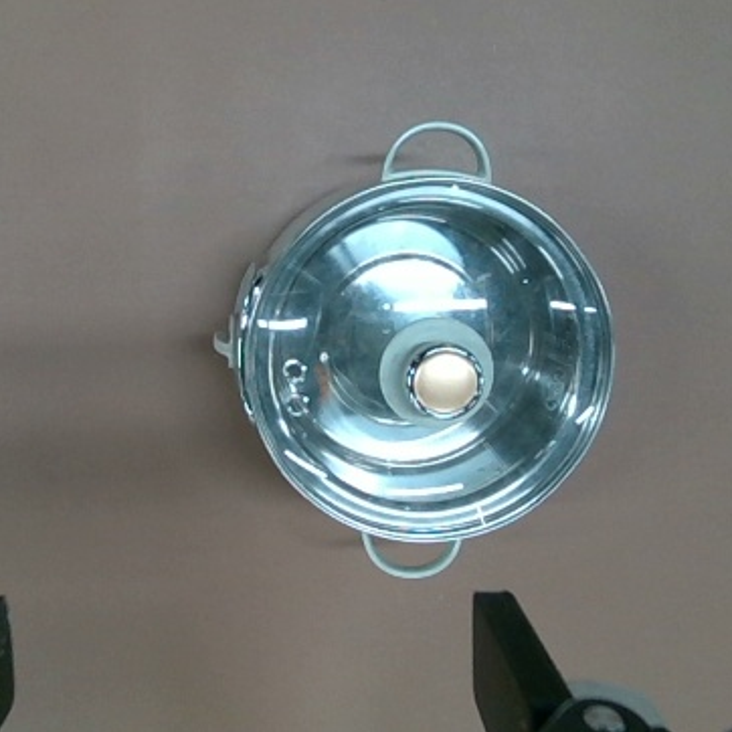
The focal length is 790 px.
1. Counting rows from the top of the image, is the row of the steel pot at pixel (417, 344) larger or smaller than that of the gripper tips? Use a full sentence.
The row number is smaller for the steel pot at pixel (417, 344).
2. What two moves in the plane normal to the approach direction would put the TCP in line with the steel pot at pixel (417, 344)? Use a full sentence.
To face the steel pot head-on, the hand should translate 0.088 m to the right and 0.011 m up.
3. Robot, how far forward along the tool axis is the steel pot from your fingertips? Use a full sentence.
For the fingertips to be even with the steel pot, the arm must advance 0.311 m.
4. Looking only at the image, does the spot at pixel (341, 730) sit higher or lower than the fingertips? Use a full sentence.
The spot at pixel (341, 730) is lower in the image.
